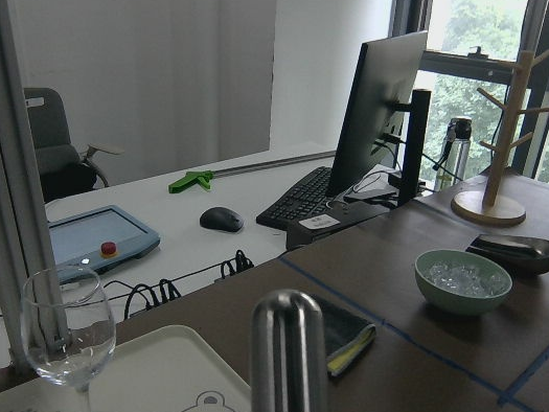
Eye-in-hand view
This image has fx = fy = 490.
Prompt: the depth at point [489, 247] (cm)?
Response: 86.8 cm

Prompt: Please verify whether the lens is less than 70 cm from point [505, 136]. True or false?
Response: False

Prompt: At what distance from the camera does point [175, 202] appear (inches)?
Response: 50.7 in

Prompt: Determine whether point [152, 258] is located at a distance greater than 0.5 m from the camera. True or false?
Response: True

